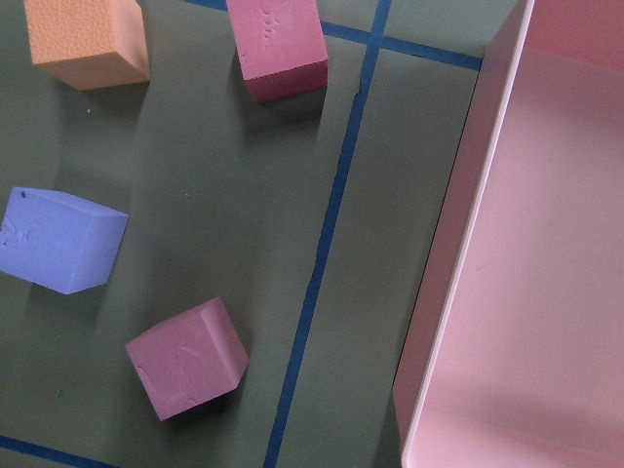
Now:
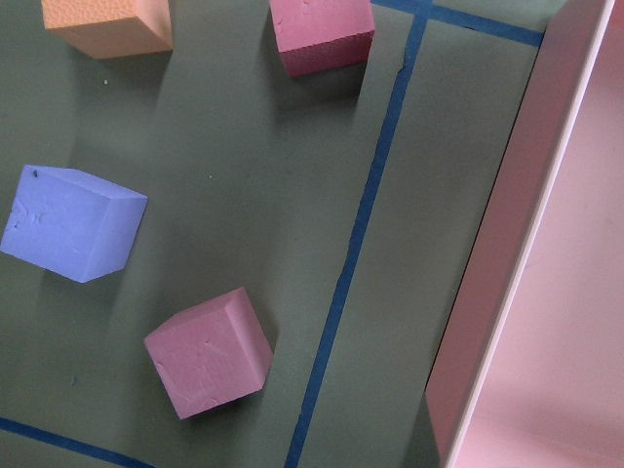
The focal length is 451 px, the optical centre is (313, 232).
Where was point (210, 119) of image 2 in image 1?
[185, 142]
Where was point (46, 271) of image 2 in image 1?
[32, 285]
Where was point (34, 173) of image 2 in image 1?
[22, 194]
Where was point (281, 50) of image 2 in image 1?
[246, 78]
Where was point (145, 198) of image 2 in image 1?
[126, 216]
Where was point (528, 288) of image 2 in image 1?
[482, 287]
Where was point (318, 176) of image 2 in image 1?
[286, 192]
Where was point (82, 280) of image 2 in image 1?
[66, 292]
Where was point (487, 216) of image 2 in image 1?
[440, 223]
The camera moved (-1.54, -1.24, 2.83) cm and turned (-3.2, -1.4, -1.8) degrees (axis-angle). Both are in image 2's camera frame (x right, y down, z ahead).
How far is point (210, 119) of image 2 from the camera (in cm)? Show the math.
Match in image 1: (185, 142)
Lens distortion: small
Corrected for the turn = (185, 142) rotated by (3.2, 1.4, 1.8) degrees = (199, 112)
Disparity in x = 199 − 210 = -11 px
Pixels from centre = 199 − 313 = -114 px
Depth = (focal length × move right − pixels from centre × move ahead) ÷ disparity = (451 × (-1.54) − (-114) × 2.83) ÷ (-11) = (-694.54 − (-322.62)) ÷ (-11) = -371.92 ÷ (-11) = 33.8 cm
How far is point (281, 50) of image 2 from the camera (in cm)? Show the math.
Match in image 1: (246, 78)
Lens distortion: small
Corrected for the turn = (246, 78) rotated by (3.2, 1.4, 1.8) degrees = (261, 48)
Disparity in x = 261 − 281 = -20 px
Pixels from centre = 261 − 313 = -52 px
Depth = (focal length × move right − pixels from centre × move ahead) ÷ disparity = (451 × (-1.54) − (-52) × 2.83) ÷ (-20) = (-694.54 − (-147.16)) ÷ (-20) = -547.38 ÷ (-20) = 27.4 cm
